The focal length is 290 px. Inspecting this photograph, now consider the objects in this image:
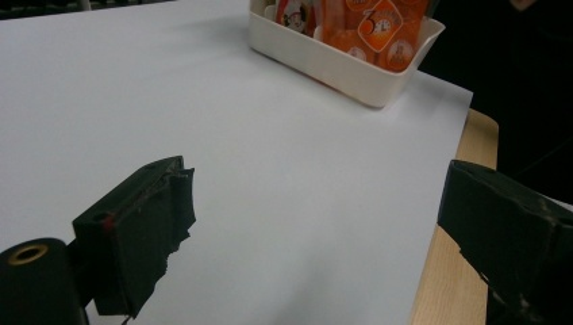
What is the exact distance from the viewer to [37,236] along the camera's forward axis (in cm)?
16.4

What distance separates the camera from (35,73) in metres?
0.273

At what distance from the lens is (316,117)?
322 millimetres

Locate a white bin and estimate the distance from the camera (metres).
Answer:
[325, 60], 0.355 metres

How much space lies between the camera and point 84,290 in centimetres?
5.8

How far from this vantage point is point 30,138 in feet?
0.705

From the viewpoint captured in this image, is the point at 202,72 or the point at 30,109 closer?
the point at 30,109

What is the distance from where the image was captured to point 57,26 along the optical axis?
35.0 centimetres

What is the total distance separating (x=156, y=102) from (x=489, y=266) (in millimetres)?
286

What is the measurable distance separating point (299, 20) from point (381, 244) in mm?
292

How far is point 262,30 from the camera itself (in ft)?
1.250

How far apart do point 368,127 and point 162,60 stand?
251 mm

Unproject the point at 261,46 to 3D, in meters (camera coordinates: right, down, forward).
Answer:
(-0.034, -0.158, 0.399)

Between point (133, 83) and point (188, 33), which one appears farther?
point (188, 33)

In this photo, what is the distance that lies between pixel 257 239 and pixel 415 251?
117 millimetres

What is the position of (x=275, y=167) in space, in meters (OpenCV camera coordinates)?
(-0.010, 0.003, 0.249)

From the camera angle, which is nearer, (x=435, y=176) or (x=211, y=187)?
(x=211, y=187)

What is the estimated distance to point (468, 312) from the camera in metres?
0.209
